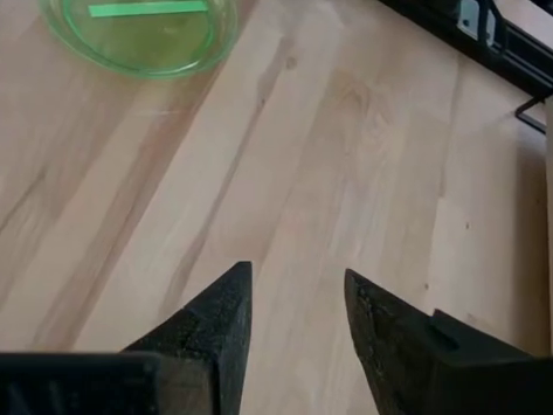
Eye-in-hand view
- Is the separation between the surface at (116, 251) and the camera under 0.5 m?
(1) No
(2) Yes
- 2
- is the surface at (147, 237) nearer to camera compared to the surface at (32, 339)
(1) No
(2) Yes
- 1
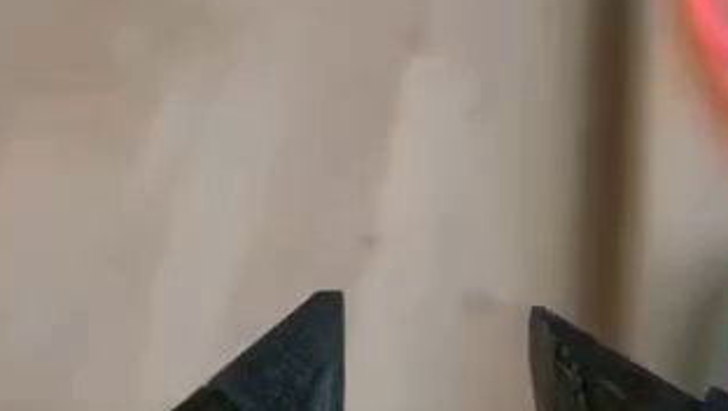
- Is the separation between the surface at (320, 360) and the camera under 0.1 m?
(1) Yes
(2) No
- 1
- is the surface at (708, 232) nearer to camera compared to the surface at (3, 325)
(1) No
(2) Yes
- 1
